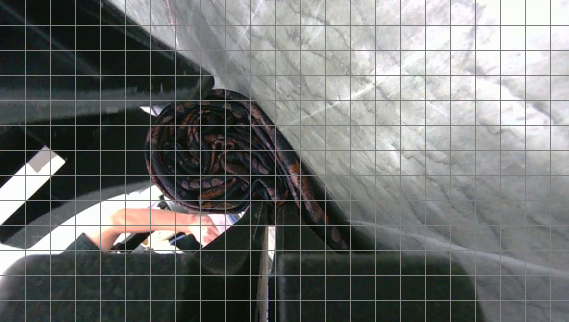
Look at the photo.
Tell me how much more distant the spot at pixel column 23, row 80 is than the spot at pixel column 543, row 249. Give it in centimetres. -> 5.6
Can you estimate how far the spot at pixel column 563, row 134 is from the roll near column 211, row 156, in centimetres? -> 11.3
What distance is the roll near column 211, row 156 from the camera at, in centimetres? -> 13.2
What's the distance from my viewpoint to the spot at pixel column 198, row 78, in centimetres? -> 11.7
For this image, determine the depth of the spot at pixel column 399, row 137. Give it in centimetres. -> 6.8
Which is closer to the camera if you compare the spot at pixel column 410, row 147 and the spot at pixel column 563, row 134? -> spot at pixel column 563, row 134
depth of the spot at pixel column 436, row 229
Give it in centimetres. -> 7.3
